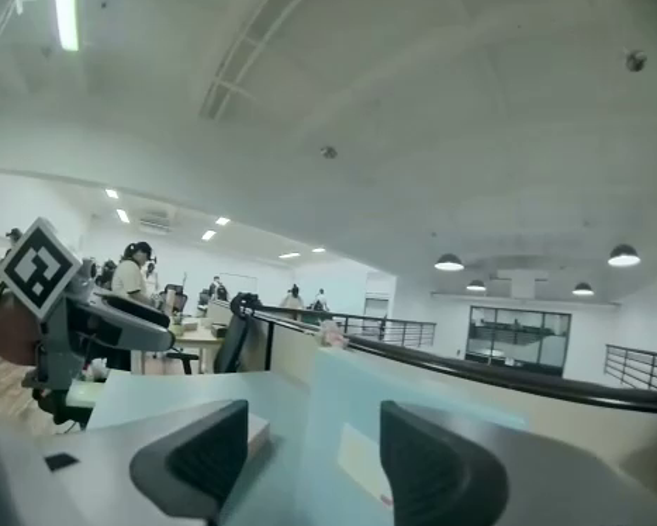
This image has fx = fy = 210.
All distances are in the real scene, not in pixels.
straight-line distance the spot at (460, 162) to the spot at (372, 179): 1.5 m.
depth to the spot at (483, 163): 2.9 m.
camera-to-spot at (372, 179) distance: 3.7 m.
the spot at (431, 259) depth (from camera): 5.6 m.
